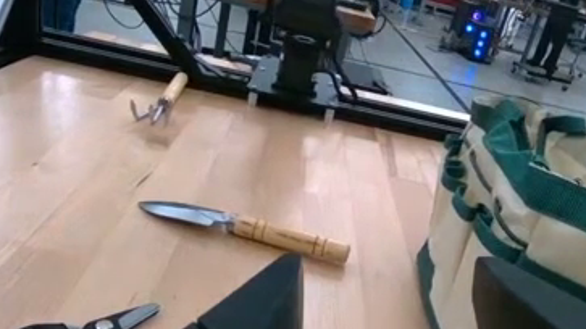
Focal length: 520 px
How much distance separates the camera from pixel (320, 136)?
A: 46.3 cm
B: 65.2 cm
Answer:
B: 65.2 cm
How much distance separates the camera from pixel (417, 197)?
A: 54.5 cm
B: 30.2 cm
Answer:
A: 54.5 cm
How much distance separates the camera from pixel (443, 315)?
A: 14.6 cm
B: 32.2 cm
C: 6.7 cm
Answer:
B: 32.2 cm
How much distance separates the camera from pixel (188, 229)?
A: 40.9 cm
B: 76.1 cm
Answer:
A: 40.9 cm
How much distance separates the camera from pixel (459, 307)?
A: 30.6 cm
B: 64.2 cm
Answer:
A: 30.6 cm
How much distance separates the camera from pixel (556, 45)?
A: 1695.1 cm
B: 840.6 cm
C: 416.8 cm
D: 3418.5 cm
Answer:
C: 416.8 cm
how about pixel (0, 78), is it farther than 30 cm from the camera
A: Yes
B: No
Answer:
A: Yes
